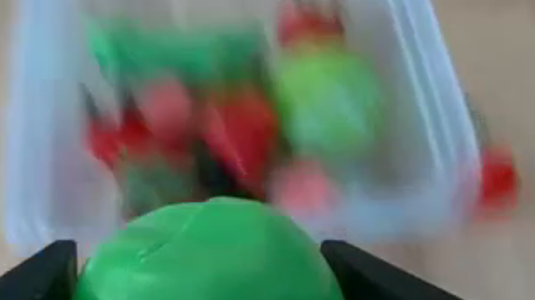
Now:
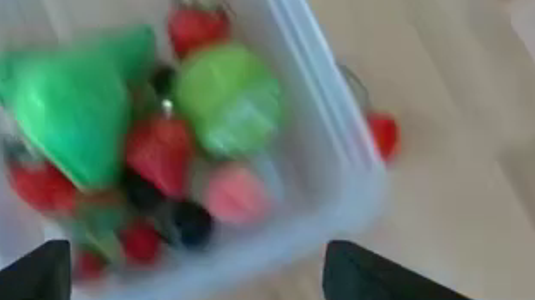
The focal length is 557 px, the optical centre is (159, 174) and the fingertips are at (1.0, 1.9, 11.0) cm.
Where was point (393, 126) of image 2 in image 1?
[512, 172]
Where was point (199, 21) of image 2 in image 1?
[309, 13]
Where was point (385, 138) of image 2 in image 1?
[500, 181]
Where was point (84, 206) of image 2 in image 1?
[144, 159]
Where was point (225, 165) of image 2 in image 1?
[305, 165]
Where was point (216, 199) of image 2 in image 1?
[288, 193]
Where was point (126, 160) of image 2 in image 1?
[201, 129]
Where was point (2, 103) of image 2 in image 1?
[102, 67]
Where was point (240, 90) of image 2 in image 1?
[339, 87]
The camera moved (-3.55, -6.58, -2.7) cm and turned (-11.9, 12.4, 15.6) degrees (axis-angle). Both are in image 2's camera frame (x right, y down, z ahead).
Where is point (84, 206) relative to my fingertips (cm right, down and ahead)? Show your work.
Match in image 1: (144, 159)
Lens distortion: small
Corrected for the turn = (144, 159) rotated by (11.9, -12.4, -15.6) degrees = (0, 62)
Disparity in y = 62 - 206 = -144 px
Pixels from centre = 62 - 174 = -112 px
Depth = (focal length * move down - pixels from centre * move ahead) / disparity = (557 * (-6.58) - (-112) * (-2.7)) / (-144) = (-3665.06 - 302.4) / (-144) = -3967.46 / (-144) = 27.6 cm
Right of the camera = (x - centre x) * depth / focal length = (84 - 159) * 27.6 / 557 = -3.7 cm
Down from the camera = (y - centre y) * depth / focal length = (206 - 174) * 27.6 / 557 = 1.6 cm
Offset = (right, down, depth) - fingertips = (-3.7, 1.6, 27.6) - (1.0, 1.9, 11.0) = (-4.7, -0.3, 16.6) cm
Would closing now pinch that exact spot? no
